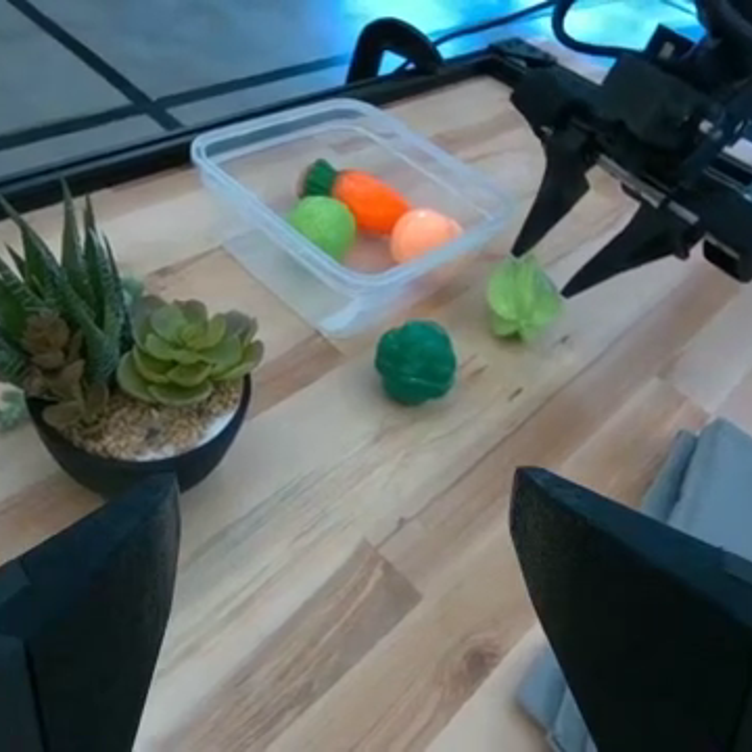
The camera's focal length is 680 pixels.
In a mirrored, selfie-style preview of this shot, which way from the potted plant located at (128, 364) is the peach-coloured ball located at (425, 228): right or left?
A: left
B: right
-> A: left
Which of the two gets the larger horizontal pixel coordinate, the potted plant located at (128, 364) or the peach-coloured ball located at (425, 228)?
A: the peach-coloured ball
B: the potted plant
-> A: the peach-coloured ball
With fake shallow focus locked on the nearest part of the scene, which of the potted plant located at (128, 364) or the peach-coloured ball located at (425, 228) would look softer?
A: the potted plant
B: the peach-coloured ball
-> B: the peach-coloured ball
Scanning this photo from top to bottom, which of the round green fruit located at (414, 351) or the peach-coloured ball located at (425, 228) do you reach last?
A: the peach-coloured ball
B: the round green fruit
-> B: the round green fruit
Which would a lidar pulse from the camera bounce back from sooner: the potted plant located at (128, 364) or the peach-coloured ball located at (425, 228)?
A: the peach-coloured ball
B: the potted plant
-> B: the potted plant
